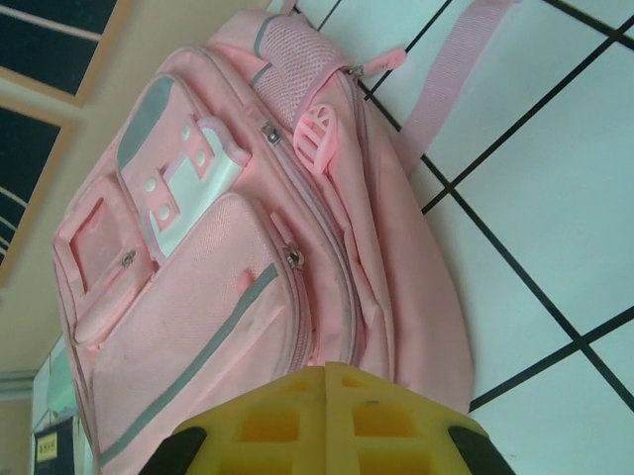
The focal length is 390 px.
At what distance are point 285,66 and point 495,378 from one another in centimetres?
22.7

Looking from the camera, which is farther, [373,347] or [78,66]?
[78,66]

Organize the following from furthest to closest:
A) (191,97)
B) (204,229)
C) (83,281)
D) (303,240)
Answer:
(83,281), (191,97), (204,229), (303,240)

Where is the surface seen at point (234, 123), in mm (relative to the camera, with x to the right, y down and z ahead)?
(-61, -88, 289)

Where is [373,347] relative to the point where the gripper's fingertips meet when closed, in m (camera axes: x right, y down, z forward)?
(0.025, 0.016, 0.091)

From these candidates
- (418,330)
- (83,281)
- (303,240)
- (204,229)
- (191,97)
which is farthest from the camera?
(83,281)

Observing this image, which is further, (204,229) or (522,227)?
(204,229)

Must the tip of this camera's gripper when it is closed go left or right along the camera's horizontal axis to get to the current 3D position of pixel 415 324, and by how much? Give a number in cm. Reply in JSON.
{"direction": "right", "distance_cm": 4.4}

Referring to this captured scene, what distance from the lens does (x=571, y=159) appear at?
0.596ft

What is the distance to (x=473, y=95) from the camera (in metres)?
0.221

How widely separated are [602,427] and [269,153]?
8.65 inches

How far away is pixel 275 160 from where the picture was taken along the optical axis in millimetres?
249

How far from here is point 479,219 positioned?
0.206m

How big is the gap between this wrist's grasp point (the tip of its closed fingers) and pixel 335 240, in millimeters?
128

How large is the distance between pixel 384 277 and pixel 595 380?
0.097 metres

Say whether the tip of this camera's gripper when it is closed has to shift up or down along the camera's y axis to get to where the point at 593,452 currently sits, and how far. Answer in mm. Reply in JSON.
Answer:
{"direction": "down", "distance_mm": 51}

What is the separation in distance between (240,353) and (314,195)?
0.099 metres

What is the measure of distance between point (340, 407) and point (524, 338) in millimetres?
146

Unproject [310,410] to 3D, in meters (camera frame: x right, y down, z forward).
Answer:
(-0.001, 0.030, 0.069)

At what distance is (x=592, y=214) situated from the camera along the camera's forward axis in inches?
6.77

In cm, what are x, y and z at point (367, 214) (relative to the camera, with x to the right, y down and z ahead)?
(2.6, -1.4, 20.6)

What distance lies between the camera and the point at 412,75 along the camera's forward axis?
9.98 inches

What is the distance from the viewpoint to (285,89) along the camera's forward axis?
262 millimetres

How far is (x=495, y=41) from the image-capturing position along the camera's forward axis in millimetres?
217

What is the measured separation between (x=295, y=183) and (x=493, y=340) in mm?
137

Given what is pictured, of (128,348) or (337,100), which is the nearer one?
(337,100)

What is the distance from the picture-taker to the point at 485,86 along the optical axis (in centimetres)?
21.7
